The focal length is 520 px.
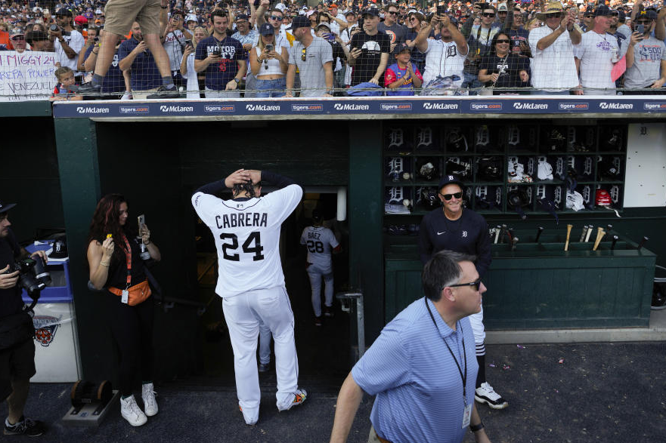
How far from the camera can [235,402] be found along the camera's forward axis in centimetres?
489

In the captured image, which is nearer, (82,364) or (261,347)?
(82,364)

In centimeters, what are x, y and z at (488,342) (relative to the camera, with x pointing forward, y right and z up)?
(593, 177, -138)

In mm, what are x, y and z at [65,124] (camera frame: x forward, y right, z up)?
(5106, -2583, 942)

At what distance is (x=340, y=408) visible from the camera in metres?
2.27

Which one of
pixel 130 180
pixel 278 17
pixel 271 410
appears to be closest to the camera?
pixel 271 410

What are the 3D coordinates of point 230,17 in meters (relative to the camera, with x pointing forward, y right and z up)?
(7.95, -1.54, 3.08)

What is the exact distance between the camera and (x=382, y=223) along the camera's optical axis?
18.6ft

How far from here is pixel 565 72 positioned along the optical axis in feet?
19.4

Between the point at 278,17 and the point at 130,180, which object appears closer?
the point at 130,180

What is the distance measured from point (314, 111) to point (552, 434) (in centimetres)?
353

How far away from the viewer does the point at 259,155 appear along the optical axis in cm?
619

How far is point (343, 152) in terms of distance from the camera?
237 inches

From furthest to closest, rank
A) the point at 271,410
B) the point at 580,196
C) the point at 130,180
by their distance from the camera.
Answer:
the point at 580,196
the point at 130,180
the point at 271,410

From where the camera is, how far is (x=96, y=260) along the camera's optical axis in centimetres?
434

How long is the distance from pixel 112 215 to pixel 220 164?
213 cm

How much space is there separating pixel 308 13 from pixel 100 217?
6.52m

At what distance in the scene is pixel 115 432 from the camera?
449cm

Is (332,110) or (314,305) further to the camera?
(314,305)

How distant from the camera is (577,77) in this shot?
6.06 meters

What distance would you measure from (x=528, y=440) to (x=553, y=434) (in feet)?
0.79

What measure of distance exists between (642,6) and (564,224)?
10.8ft

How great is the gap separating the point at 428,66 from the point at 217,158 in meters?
2.81
